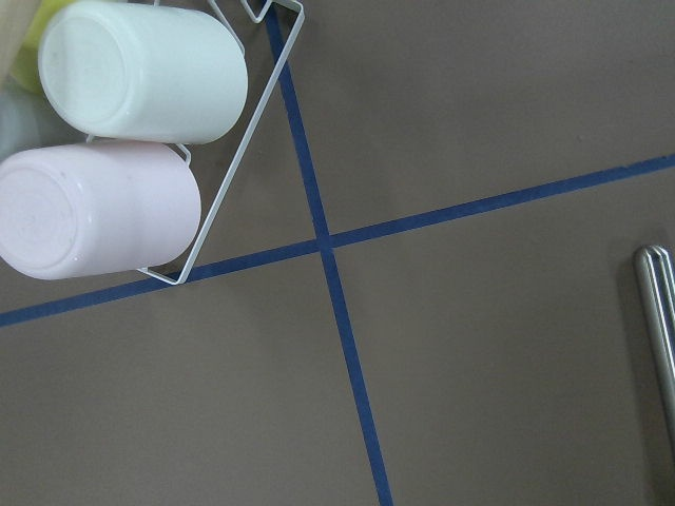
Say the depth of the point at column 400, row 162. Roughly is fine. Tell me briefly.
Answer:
Its depth is about 0.37 metres.
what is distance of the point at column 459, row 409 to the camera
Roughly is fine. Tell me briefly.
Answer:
Roughly 0.37 metres.
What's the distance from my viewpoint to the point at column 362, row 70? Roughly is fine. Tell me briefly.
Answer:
I'd say 0.37 metres.
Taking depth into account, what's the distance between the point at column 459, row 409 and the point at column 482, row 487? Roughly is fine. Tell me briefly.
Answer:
Around 0.06 metres, point to point.
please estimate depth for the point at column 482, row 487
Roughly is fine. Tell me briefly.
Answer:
0.37 metres, roughly.
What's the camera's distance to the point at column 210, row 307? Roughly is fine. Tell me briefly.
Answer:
Looks like 0.37 metres.
